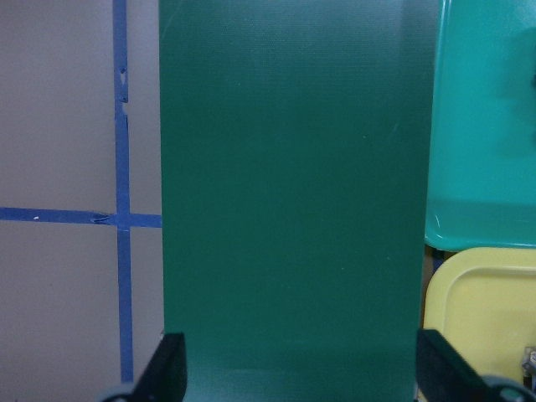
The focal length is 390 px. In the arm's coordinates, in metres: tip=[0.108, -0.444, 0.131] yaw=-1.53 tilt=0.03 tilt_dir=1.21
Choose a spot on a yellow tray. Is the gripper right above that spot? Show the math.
Yellow tray: pixel (481, 295)
Spot straight below the gripper: (294, 292)
Gap right in the image ≈ 0.142 m
Gap up in the image ≈ -0.025 m
Image right, in the arm's axes = (cos(yaw), sin(yaw)) = (cos(-1.53), sin(-1.53)) = (0.041, -0.999)
Image up, in the arm's axes = (-sin(yaw), cos(yaw)) = (0.999, 0.041)
Move = gap right · image right + gap up · image up = 0.142 · (0.041, -0.999) + (-0.025) · (0.999, 0.041) = (-0.019, -0.143) m
New position = tip + move = (0.108, -0.444) + (-0.019, -0.143) = (0.089, -0.587) m
Distance to move = √((-0.019)² + (-0.143)²) = 0.144 m
Lined up (within 0.02 m)? 0.144 ≥ 0.02, so no
